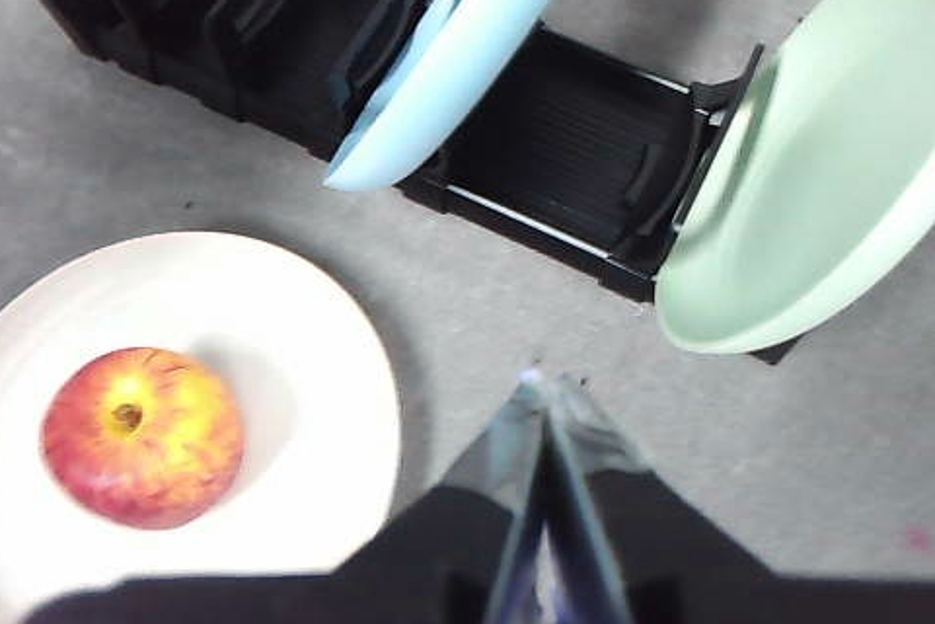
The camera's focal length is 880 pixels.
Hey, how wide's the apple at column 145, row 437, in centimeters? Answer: approximately 7.3 centimeters
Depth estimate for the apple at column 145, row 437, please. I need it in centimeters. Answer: approximately 33.2 centimeters
